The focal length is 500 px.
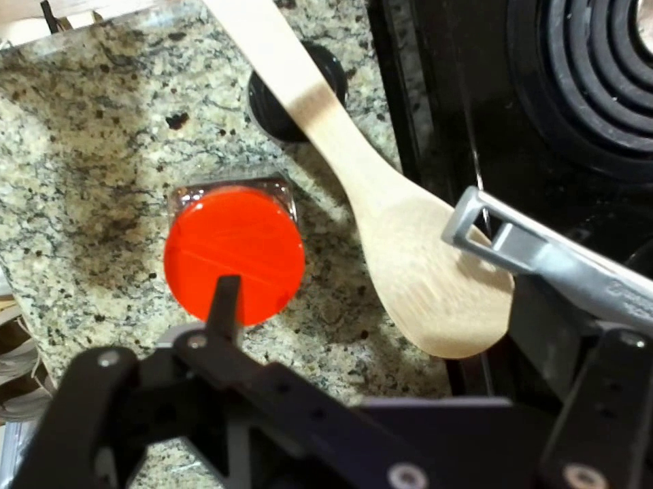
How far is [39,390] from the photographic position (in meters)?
0.662

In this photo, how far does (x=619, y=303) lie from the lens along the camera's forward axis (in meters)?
0.197

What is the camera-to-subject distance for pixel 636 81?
0.289m

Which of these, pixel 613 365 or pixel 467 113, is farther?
pixel 467 113

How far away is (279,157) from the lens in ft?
1.080

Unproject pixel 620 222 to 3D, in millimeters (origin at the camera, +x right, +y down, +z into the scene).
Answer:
(177, -13, 318)

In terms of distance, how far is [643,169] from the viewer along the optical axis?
0.307 m

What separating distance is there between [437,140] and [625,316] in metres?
0.133

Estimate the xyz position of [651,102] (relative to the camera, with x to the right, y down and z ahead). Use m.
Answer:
(0.179, -0.079, 0.291)

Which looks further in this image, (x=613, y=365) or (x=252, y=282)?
(x=252, y=282)

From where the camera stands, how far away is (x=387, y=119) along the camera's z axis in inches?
13.16

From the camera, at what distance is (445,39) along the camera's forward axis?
0.272 meters

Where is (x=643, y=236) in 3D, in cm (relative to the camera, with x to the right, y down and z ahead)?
(19.4, -0.5, 32.3)

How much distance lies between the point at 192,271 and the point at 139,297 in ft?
0.549

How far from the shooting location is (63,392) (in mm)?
92

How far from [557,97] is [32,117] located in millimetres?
311

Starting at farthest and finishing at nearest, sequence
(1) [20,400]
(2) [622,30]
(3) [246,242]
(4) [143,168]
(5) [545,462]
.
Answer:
(1) [20,400] → (4) [143,168] → (2) [622,30] → (3) [246,242] → (5) [545,462]

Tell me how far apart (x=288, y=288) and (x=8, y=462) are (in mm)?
673

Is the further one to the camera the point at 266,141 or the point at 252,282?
the point at 266,141

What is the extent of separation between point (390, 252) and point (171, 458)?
0.829 feet

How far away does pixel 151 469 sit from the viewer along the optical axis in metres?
0.367

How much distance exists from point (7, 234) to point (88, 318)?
7.6 cm

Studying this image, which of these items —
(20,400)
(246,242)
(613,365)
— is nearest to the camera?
(613,365)
